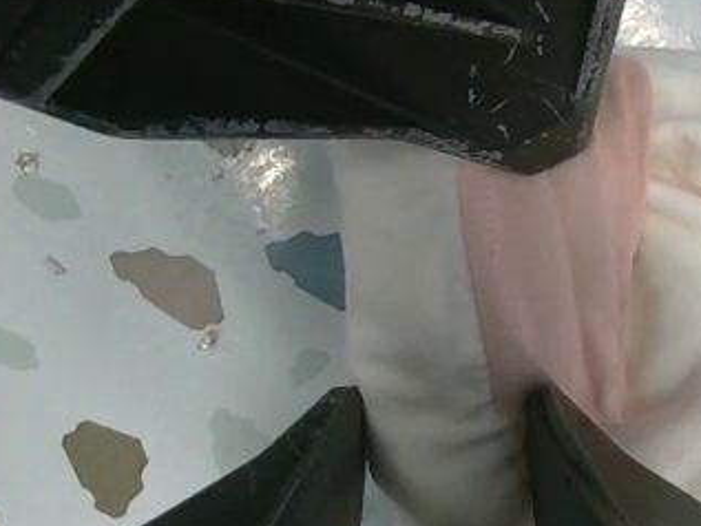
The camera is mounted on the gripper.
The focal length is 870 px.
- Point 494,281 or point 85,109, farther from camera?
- My answer is point 494,281.
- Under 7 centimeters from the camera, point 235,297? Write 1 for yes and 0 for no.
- 0
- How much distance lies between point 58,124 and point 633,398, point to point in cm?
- ~10.5 centimeters
